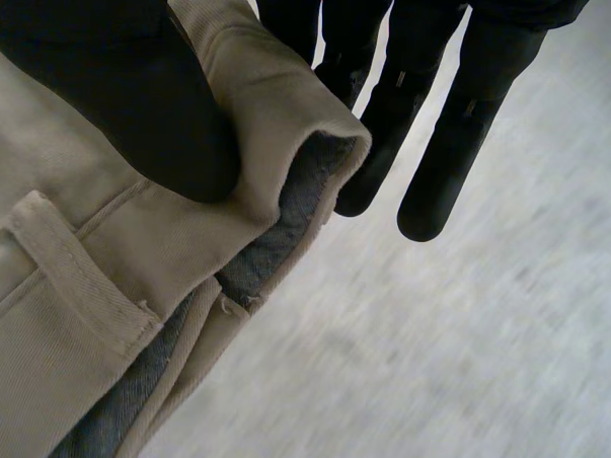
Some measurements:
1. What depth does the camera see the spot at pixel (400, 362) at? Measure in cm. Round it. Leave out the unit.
55
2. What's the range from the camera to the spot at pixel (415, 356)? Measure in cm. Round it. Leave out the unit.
56
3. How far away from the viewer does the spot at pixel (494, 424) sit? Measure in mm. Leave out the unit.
540
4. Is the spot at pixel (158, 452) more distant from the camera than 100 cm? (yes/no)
No.
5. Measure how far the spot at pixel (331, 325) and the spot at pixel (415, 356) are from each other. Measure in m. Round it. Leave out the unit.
0.12
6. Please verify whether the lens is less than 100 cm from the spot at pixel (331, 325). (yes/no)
Yes.
